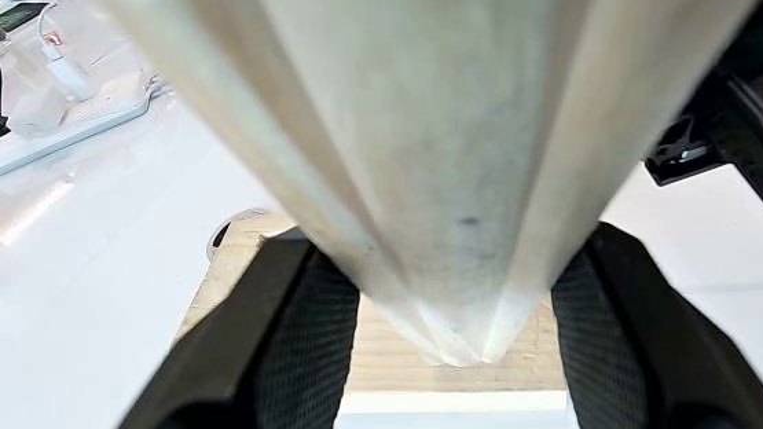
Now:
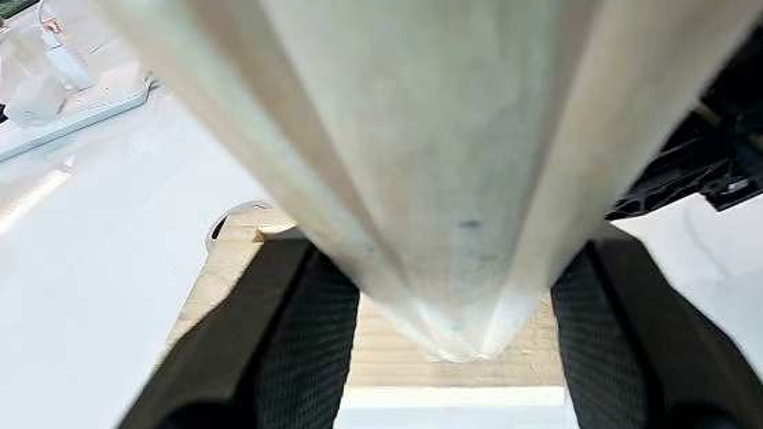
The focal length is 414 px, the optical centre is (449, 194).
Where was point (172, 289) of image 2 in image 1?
[174, 298]
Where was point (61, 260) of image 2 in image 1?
[64, 271]
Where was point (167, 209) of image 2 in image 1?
[168, 218]
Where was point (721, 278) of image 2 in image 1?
[722, 277]
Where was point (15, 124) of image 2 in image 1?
[18, 136]
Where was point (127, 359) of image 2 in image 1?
[130, 368]
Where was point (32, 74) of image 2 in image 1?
[34, 87]
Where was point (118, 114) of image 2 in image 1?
[120, 124]
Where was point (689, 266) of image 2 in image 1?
[690, 265]
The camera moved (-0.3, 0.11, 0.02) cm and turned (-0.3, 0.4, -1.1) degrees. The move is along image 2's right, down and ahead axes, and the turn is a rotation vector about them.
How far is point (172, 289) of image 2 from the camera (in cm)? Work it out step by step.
In image 1: (174, 298)
Lens distortion: small
Corrected for the turn = (174, 298) rotated by (0.3, -0.4, 1.1) degrees = (168, 291)
Disparity in x = 168 − 172 = -4 px, too small to triangulate
Depth by eye ≈ 30.8 cm
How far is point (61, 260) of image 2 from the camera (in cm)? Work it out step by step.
In image 1: (64, 271)
Lens distortion: small
Corrected for the turn = (64, 271) rotated by (0.3, -0.4, 1.1) degrees = (58, 262)
Disparity in x = 58 − 61 = -3 px, too small to triangulate
Depth by eye ≈ 35.2 cm
